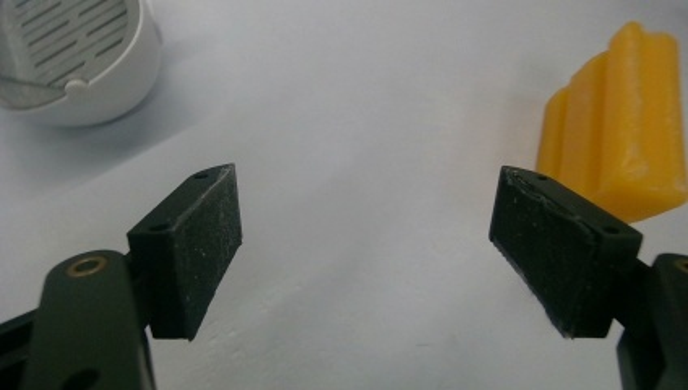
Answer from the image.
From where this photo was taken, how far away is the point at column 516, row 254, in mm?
roughly 94 mm
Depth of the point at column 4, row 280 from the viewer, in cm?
roughly 16.0 cm
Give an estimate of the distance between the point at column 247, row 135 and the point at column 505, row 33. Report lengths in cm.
roughly 21.4 cm
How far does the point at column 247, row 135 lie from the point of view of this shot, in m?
roughly 0.208 m
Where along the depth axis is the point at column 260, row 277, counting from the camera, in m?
roughly 0.172 m
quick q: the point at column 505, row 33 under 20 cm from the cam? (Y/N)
N
